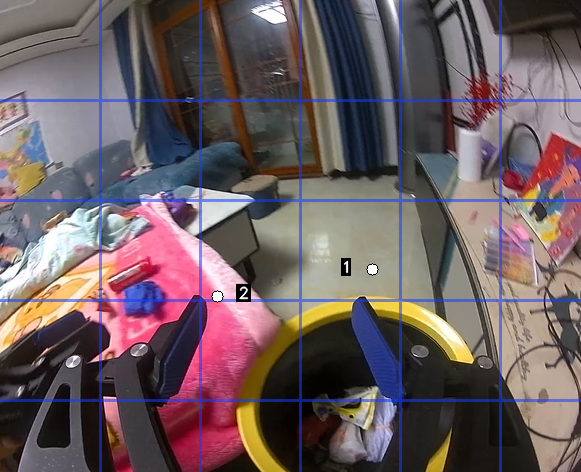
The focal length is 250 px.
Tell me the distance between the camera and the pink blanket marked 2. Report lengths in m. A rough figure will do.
0.3 m
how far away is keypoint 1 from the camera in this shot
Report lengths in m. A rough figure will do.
1.1 m
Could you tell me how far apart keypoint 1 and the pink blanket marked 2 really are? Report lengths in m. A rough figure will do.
1.0 m
